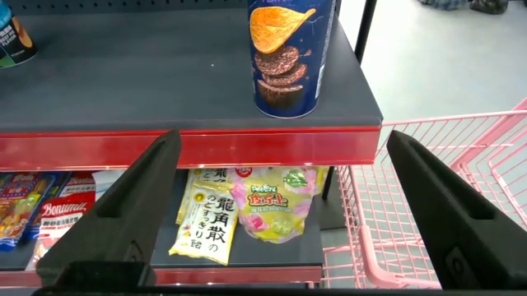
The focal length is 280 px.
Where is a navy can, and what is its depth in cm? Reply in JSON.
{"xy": [290, 23], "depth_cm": 20.1}
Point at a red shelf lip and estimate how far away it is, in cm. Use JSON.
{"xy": [338, 145], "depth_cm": 27.1}
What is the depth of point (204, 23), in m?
0.444
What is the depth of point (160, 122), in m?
0.270
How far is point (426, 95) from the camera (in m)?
1.821
